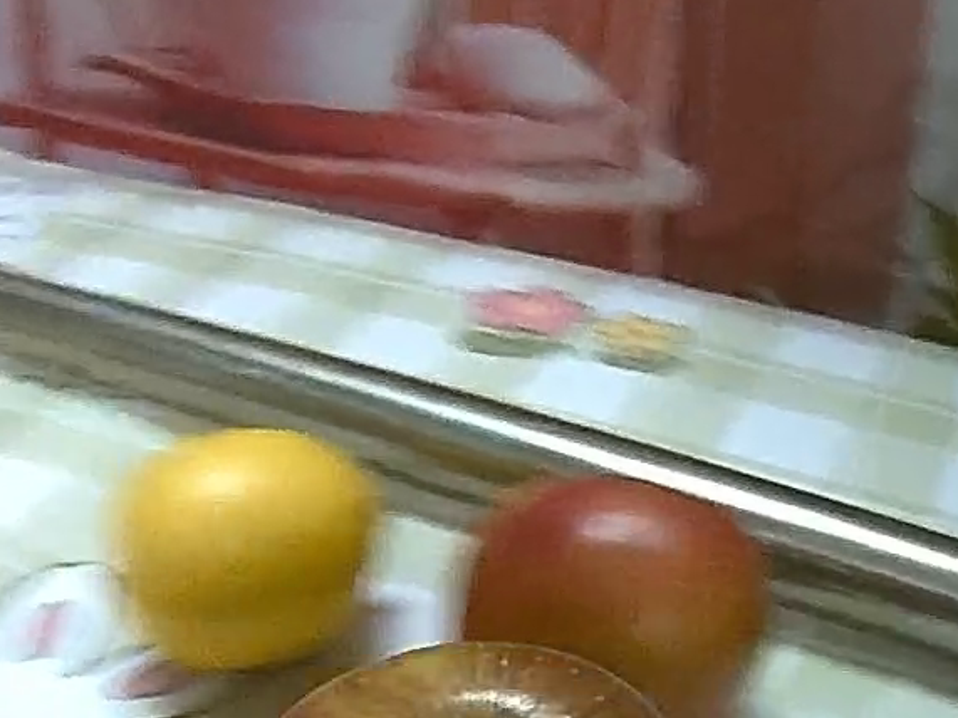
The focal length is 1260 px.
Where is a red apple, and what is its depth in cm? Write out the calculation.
Location: (626, 574)
Edge pixels: (485, 521), (755, 649)
Span in pixels = √((755 - 485)² + (649 - 521)²) = 299 px
Real span ≈ 6.1 cm
Depth = focal length × real span / span in pixels = 1260 × 6.1 / 299 = 25.7 cm
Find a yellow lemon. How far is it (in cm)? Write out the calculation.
Location: (245, 529)
Edge pixels: (114, 550), (366, 550)
Span in pixels = 366 - 114 = 252 px
Real span ≈ 5.6 cm
Depth = focal length × real span / span in pixels = 1260 × 5.6 / 252 = 28.0 cm
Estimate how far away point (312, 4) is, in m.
0.638
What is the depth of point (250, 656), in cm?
27.6
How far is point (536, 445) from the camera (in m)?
0.320
